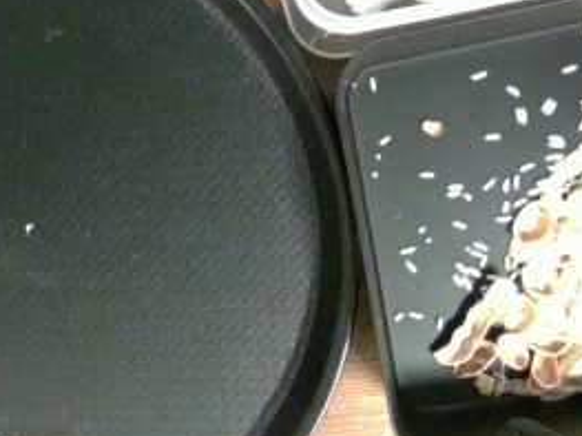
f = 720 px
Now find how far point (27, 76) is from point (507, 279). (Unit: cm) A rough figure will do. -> 25 cm
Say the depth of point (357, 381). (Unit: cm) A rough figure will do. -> 37 cm
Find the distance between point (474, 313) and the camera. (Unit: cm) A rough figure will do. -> 36 cm
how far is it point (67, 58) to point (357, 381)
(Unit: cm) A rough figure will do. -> 21 cm
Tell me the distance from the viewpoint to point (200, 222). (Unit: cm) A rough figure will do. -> 35 cm
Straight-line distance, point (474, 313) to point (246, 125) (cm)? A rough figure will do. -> 14 cm
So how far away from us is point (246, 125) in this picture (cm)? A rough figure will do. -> 34 cm
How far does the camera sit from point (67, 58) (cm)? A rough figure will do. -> 33 cm
